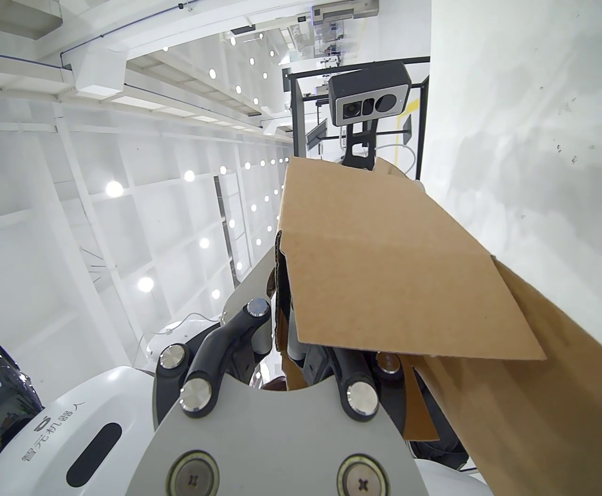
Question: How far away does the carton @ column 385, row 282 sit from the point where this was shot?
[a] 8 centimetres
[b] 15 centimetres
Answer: a

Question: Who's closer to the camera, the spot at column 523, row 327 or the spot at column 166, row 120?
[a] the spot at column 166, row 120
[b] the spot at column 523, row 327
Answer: b

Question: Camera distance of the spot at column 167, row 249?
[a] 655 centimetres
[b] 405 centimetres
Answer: b

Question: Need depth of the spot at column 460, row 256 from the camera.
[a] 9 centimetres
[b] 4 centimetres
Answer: a

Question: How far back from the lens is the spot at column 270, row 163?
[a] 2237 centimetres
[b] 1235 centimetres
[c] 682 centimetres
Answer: c

